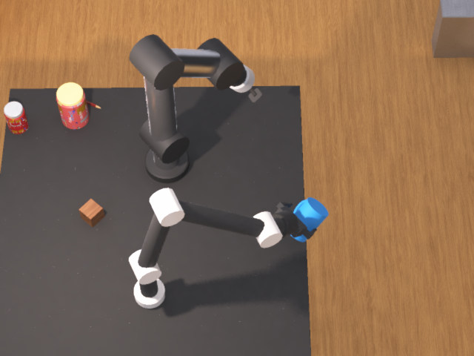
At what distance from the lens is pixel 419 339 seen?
4273 mm

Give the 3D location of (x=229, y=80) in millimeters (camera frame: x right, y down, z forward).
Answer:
(-23, -284, 3347)

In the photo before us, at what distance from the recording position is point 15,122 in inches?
141.05

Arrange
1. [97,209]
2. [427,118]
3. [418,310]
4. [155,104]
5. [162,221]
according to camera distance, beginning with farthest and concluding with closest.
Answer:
[427,118] > [418,310] > [97,209] > [155,104] > [162,221]

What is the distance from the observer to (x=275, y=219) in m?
3.189

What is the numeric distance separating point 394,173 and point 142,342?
1.706m

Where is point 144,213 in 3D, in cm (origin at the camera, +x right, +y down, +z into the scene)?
(-28.3, 10.7, 349.6)

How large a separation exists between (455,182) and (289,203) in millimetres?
1436

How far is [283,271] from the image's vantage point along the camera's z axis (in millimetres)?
3389

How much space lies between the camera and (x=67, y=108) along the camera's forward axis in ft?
11.646

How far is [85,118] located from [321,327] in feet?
4.195

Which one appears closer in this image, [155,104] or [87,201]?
[155,104]

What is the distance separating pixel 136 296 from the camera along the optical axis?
130.52 inches

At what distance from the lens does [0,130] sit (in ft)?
15.651

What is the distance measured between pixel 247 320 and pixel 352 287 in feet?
3.773

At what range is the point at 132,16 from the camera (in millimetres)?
5071

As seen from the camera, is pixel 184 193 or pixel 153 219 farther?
pixel 184 193
